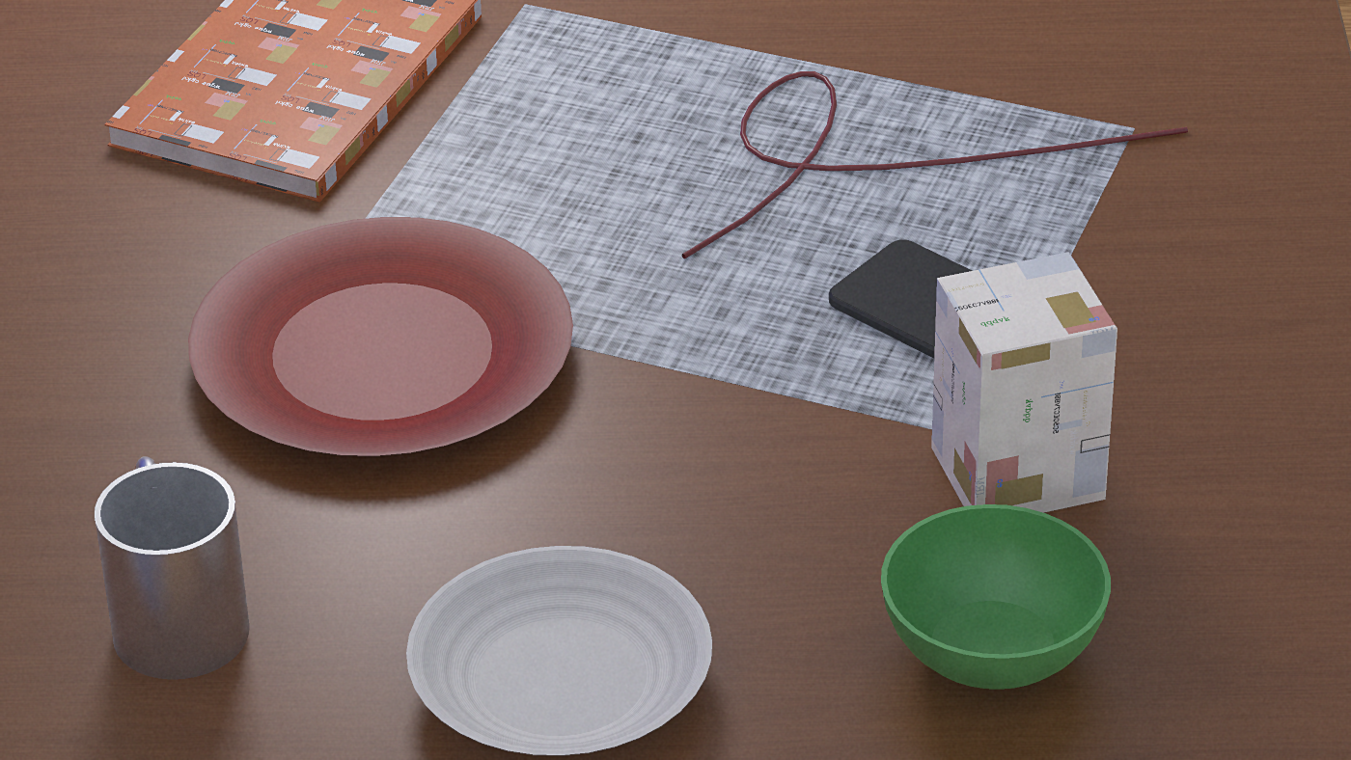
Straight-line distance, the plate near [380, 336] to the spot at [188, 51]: 0.31 m.
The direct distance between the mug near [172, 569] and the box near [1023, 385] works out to 0.46 m.
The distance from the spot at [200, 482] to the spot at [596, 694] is 0.24 m.
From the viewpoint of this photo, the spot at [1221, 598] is 2.06 m away.
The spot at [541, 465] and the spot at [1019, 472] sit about 0.27 m from each other.
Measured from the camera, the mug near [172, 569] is 1.98 m away.
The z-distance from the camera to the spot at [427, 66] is 2.45 m.
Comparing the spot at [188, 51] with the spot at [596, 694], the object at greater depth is the spot at [188, 51].
